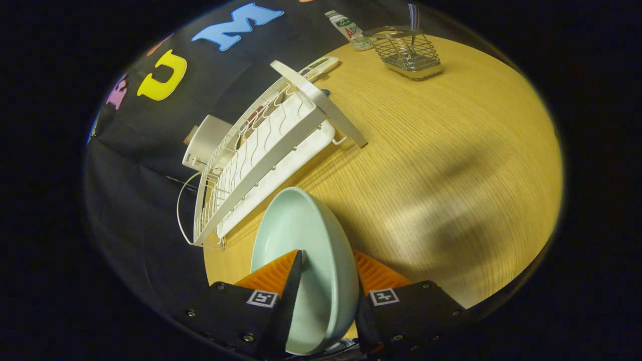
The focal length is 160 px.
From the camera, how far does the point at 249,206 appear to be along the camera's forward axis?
0.841 ft

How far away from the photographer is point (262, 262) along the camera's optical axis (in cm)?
19.9

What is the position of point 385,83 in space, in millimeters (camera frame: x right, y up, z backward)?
(101, 197, -208)

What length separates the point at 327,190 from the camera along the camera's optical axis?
203 millimetres

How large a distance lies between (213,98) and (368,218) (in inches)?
31.10

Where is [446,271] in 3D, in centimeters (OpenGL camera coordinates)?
(9.9, -7.9, -8.9)

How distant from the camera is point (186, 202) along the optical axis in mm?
687

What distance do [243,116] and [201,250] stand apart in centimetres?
86.8

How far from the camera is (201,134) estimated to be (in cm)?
34.1

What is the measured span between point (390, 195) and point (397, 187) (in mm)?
11

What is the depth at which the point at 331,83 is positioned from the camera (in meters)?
0.301

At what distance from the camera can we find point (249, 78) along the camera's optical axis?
49.1 centimetres

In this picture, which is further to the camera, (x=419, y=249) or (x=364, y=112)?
(x=364, y=112)

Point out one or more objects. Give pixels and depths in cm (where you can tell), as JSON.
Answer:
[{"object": "wire basket", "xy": [409, 52]}, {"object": "pale green plate", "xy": [301, 222]}, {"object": "white dish rack", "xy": [261, 155]}, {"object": "small bottle", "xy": [348, 29]}, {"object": "wooden table", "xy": [426, 165], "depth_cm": 13.8}, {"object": "striped handle", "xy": [413, 20]}]

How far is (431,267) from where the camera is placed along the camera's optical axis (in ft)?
0.325

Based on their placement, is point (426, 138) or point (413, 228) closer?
point (413, 228)

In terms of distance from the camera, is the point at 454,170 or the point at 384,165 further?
the point at 384,165

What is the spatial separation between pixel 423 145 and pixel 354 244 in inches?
5.46
